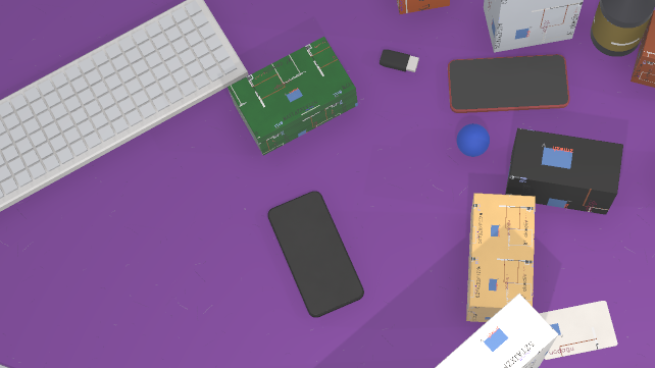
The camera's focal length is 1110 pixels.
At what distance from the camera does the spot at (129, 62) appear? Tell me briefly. The z-distance from the camera to the spot at (129, 62) is 1.41 m.
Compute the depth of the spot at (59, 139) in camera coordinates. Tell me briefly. Looking through the camera, the spot at (59, 139) is about 1.38 m away.
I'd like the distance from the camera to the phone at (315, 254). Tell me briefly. The z-distance from the camera to the phone at (315, 254) is 1.31 m.
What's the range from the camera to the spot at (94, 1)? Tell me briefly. Looking through the camera, the spot at (94, 1) is about 1.46 m away.
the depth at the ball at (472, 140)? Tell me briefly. The ball at (472, 140) lies at roughly 1.31 m from the camera.
